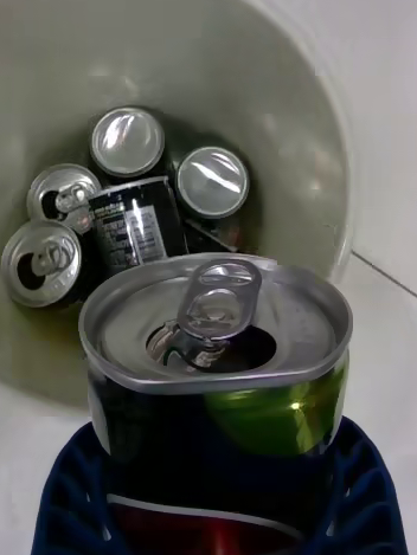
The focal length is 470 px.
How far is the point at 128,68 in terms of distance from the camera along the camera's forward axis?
0.29 meters

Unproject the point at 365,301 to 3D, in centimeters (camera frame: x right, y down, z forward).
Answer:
(14.6, 2.2, 43.2)

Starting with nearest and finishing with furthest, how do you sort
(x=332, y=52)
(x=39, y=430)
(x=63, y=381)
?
(x=63, y=381) → (x=39, y=430) → (x=332, y=52)

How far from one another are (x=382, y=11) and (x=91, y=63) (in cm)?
33.1

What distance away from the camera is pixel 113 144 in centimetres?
32.0

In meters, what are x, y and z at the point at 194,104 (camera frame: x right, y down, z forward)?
(-0.009, -0.117, 0.313)

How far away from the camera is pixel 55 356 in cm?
25.2

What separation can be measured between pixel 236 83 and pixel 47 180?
0.470ft

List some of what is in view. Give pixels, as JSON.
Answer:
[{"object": "can", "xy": [222, 408]}]

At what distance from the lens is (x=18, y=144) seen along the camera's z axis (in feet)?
0.95

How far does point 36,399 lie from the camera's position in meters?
0.19

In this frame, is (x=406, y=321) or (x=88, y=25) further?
(x=406, y=321)

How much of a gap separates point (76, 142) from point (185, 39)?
12.2cm

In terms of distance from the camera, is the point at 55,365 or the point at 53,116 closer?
the point at 55,365

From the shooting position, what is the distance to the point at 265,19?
0.685 ft

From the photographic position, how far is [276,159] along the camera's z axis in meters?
0.28

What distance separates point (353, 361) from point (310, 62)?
29.7cm

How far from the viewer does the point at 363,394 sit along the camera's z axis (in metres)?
0.43
